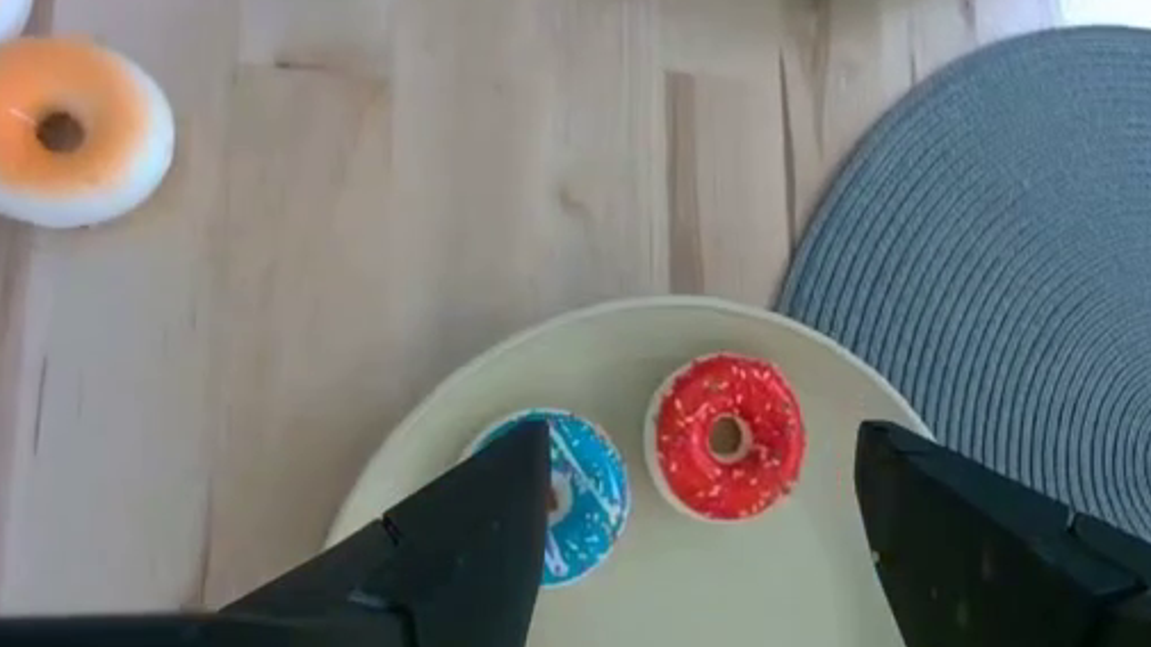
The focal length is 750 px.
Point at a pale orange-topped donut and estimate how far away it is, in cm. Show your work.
Position in the image: (53, 110)
Opposite edges: (56, 39), (56, 226)
Size in the image = 226 - 39 = 187 px
Actual size ≈ 4.8 cm
Depth = focal length · actual size / size in the image = 750 · 4.8 / 187 = 19.3 cm
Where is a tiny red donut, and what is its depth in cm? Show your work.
Position in the image: (723, 429)
Opposite edges: (725, 354), (725, 520)
Size in the image = 520 - 354 = 166 px
Actual size ≈ 4.9 cm
Depth = focal length · actual size / size in the image = 750 · 4.9 / 166 = 22.1 cm
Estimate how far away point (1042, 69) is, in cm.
30.0
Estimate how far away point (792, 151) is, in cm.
26.3
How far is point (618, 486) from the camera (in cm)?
21.0
